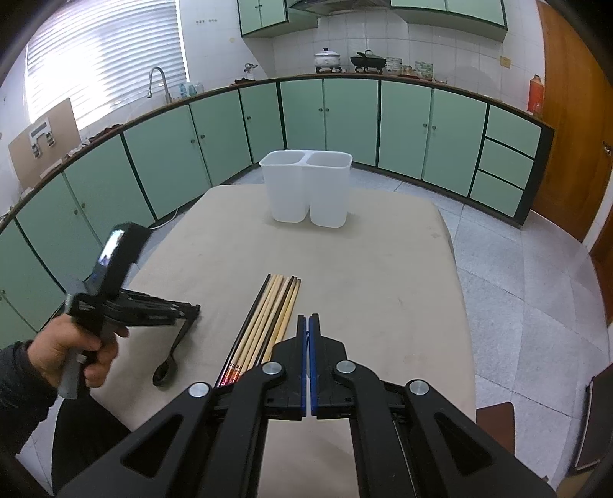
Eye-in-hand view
Checking: how far is the spot at pixel (215, 122) from my camera right now? Use a full sentence.
From where the picture was taken, the spot at pixel (215, 122) is about 1.38 meters away.

Out of the spot at pixel (186, 194) and the spot at pixel (246, 69), which one is the farther away? Use a full sentence.
Of the spot at pixel (186, 194) and the spot at pixel (246, 69), the more distant from the viewpoint is the spot at pixel (246, 69).

Please tell me whether the spot at pixel (384, 129) or the spot at pixel (418, 294) is farther from the camera. Use a full sentence.
In this photo, of the spot at pixel (384, 129) and the spot at pixel (418, 294), the more distant one is the spot at pixel (384, 129).

Guess how far the spot at pixel (287, 454) is from the lens. Use a full sentence.
The range from the camera to the spot at pixel (287, 454) is 0.18 meters.

